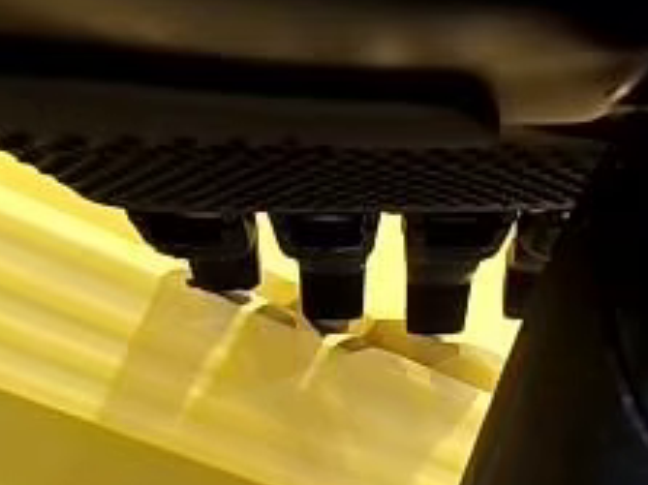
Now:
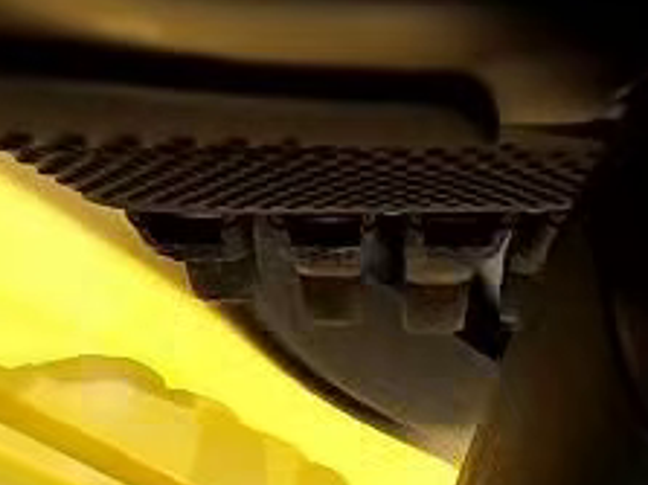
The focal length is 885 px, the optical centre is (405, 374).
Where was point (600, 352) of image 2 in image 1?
on the gripper
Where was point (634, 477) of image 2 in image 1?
on the gripper
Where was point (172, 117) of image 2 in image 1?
on the gripper
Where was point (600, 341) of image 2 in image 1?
on the gripper
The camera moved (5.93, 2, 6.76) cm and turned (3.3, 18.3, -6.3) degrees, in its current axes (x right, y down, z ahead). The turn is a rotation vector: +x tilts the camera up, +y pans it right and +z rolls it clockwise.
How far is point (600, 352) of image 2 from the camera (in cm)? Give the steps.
In image 1: it moves with the camera, so can't triangulate
Estimated depth ~ 6.7 cm
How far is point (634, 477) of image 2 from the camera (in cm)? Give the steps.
In image 1: it moves with the camera, so can't triangulate
Estimated depth ~ 6.7 cm
